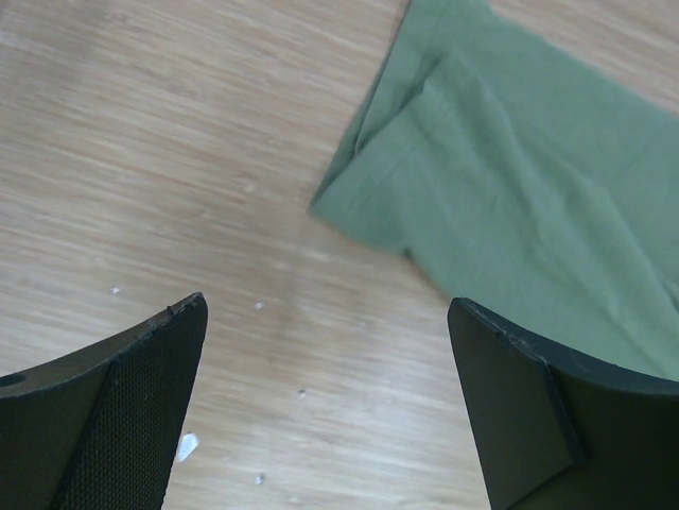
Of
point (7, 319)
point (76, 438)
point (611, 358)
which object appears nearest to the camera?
point (76, 438)

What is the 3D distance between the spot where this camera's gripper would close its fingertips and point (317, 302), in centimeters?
11.0

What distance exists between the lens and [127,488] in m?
0.093

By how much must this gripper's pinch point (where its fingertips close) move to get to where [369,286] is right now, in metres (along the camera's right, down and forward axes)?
(0.022, 0.000, 0.116)

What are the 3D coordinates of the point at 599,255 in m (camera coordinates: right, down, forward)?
(0.189, -0.001, 0.301)

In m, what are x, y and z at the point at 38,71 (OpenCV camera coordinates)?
(-0.172, -0.106, 0.235)

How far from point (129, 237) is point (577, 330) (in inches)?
11.84

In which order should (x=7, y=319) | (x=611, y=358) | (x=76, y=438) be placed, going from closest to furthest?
(x=76, y=438), (x=7, y=319), (x=611, y=358)

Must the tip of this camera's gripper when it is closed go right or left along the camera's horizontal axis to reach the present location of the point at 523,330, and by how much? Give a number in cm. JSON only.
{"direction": "right", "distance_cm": 5.3}

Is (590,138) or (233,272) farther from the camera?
(590,138)

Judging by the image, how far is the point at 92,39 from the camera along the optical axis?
24.2 centimetres

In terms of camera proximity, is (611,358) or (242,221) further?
(611,358)

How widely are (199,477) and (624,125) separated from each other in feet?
1.248

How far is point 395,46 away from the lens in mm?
280

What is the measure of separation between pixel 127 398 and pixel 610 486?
9.7cm

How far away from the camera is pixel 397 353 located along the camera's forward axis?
10.46 inches

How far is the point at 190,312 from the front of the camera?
0.136m

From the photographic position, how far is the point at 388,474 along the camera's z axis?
0.259 meters

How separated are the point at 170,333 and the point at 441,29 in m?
0.275

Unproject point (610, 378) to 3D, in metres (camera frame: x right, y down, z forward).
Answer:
(0.051, 0.023, 0.078)

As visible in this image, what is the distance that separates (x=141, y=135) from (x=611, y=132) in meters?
0.329

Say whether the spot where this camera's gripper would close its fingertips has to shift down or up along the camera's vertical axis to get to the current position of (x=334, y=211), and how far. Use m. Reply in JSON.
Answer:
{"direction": "up", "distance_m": 0.047}

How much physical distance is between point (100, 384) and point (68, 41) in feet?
0.800

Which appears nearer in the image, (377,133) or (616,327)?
(377,133)

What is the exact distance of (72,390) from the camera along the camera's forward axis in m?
0.074

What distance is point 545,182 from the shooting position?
296mm

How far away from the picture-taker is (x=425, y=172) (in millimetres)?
278
